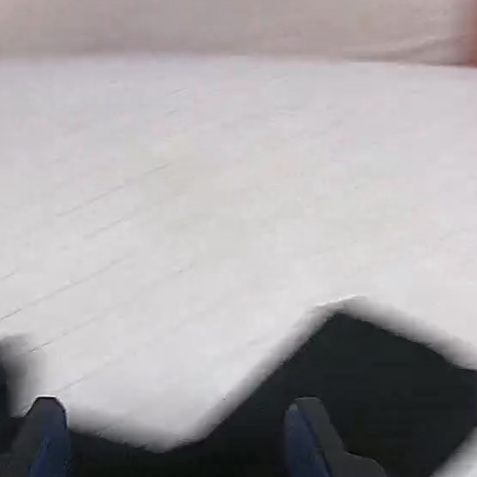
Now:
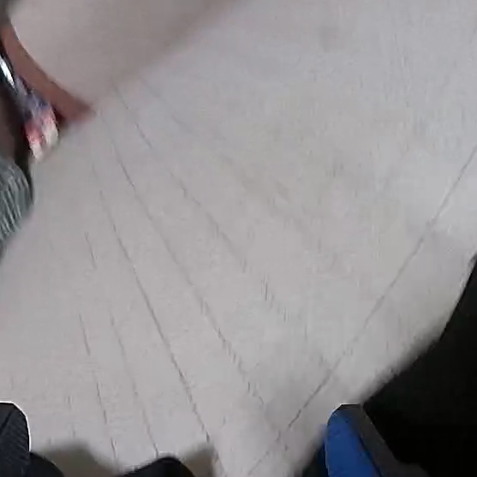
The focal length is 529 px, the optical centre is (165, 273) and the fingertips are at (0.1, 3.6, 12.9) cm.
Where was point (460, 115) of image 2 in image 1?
[322, 224]
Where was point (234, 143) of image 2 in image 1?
[128, 152]
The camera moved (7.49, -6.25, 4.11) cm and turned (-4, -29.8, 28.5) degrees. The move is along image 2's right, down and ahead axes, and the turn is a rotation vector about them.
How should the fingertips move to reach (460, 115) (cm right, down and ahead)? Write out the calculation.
Same point in image 1: (322, 224)
Lens distortion: too large to triangulate
Depth by eye ≈ 18.4 cm
Right of the camera ≈ 12.0 cm
Down from the camera ≈ -6.4 cm
From the fingertips = (right, down, depth) - fingertips = (12.0, -6.4, 18.4) - (0.1, 3.6, 12.9) = (11.9, -10.0, 5.5) cm
Would closing now pinch that exact spot? no
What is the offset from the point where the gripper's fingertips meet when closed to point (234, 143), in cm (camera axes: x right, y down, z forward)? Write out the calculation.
Same point in image 1: (128, 152)
Lens distortion: small
Without the rotation = (128, 152) rotated by (4, 29.8, -28.5) degrees = (337, 66)
Parallax in x = 337 - 234 = 103 px
Pixels from centre = 337 - 165 = 172 px
Depth = (focal length × move right - pixels from centre × move ahead) / parallax = (529 × 7.49 - 172 × 4.11) / 103 = (3962.21 - 706.92) / 103 = 3255.29 / 103 = 31.6 cm
Right of the camera ≈ 4.2 cm
Down from the camera ≈ -8.0 cm
From the fingertips = (right, down, depth) - fingertips = (4.2, -8.0, 31.6) - (0.1, 3.6, 12.9) = (4.1, -11.6, 18.7) cm
Would closing now pinch that exact spot? no
